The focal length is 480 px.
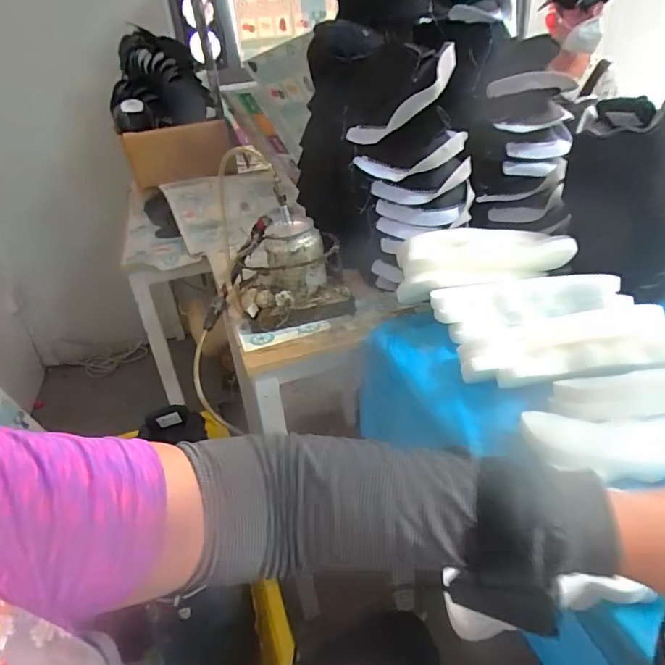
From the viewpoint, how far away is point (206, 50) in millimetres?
1653

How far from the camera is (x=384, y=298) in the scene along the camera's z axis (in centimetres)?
93.9

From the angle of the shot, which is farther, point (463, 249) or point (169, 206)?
point (169, 206)

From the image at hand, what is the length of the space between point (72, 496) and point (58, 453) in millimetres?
27

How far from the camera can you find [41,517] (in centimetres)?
24.0

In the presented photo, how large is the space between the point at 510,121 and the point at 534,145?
86mm

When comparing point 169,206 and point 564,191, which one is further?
point 169,206

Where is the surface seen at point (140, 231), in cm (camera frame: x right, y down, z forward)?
(-58.3, -30.6, 145.9)

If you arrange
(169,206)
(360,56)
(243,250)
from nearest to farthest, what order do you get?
(360,56)
(243,250)
(169,206)

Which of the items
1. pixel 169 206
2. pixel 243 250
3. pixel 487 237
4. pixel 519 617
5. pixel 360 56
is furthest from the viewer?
pixel 169 206

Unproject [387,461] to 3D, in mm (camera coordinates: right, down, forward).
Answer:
(39, 90, 335)

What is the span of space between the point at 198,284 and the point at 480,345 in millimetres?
1724

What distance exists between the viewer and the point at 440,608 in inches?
36.82

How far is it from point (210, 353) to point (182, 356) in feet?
0.736

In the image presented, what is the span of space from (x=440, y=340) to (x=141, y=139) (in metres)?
1.142

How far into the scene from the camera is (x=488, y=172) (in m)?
0.904

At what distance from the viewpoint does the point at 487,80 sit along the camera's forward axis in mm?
836

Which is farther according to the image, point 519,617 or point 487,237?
point 487,237

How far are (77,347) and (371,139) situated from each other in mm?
1975

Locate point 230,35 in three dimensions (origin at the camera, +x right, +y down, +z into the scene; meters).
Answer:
(-0.360, -1.051, 1.702)

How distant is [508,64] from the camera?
822 mm

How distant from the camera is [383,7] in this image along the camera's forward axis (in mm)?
768

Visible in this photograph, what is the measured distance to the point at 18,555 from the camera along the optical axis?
22.7cm
